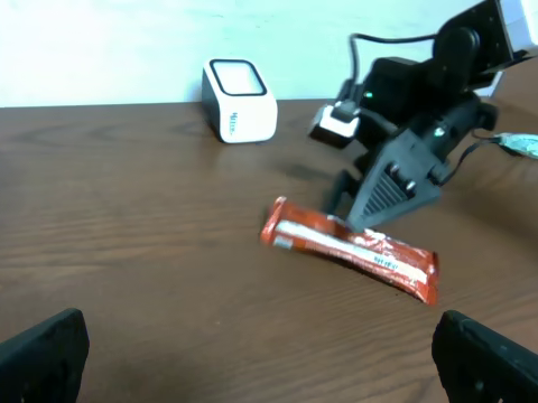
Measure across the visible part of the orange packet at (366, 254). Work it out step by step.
Physical span: about 17.5 cm
Edges: (269, 218), (438, 281)
Apparent span = sqrt((438 - 269)^2 + (281 - 218)^2) = 180 px
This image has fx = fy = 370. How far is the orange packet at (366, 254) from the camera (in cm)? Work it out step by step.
Depth = focal length * physical span / apparent span = 370 * 17.5 / 180 = 36.0 cm
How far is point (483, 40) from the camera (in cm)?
30.7
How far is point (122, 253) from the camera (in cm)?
32.8
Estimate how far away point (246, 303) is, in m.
0.304
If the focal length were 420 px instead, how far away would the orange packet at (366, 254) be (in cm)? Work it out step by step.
Depth = focal length * physical span / apparent span = 420 * 17.5 / 180 = 40.8 cm
